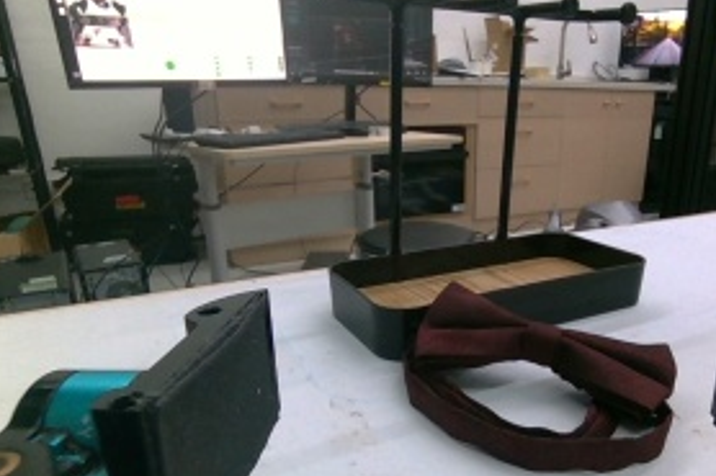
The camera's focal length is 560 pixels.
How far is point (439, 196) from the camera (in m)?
2.773
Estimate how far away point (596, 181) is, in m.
3.151
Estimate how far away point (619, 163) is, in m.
3.184
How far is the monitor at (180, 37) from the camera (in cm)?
144.4
